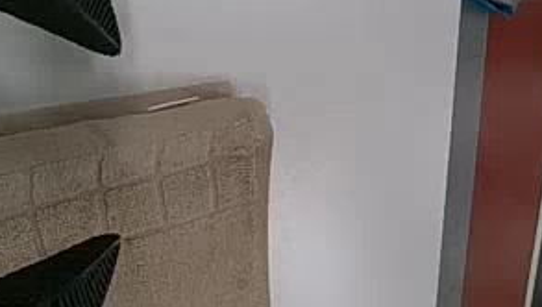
Guess how far the surface at <483, 285> is from the lens.
Answer:
2.35 meters.
Which has more distance from the camera: the surface at <228, 263> or the surface at <526, 302>?
Answer:
The surface at <526, 302> is further away.
How much is the distance from the surface at <320, 222> to the surface at <426, 300>?
Answer:
Estimated: 0.19 meters.
The surface at <498, 287> nearer to the lens than the surface at <505, 67>? Yes or no?
Answer:
No
